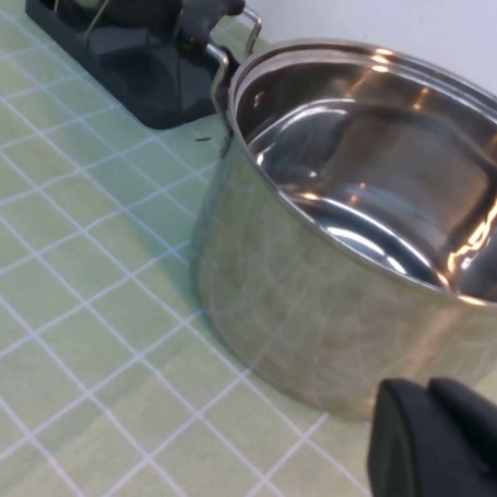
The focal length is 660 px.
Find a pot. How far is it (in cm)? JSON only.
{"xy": [352, 257], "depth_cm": 30.8}
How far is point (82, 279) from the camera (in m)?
0.422
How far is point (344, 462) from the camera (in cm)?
38.2
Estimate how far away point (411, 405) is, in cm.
10.2
